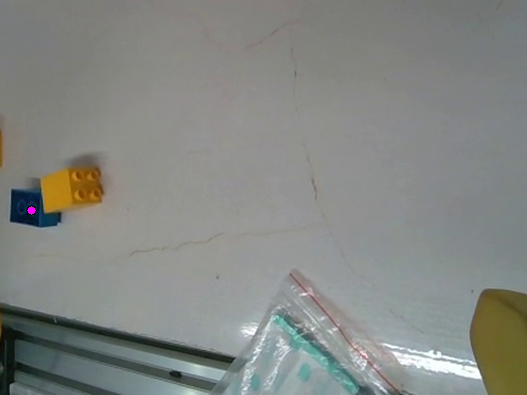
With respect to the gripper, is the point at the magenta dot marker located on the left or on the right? left
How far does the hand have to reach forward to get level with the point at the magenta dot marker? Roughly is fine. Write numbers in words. twenty-nine centimetres
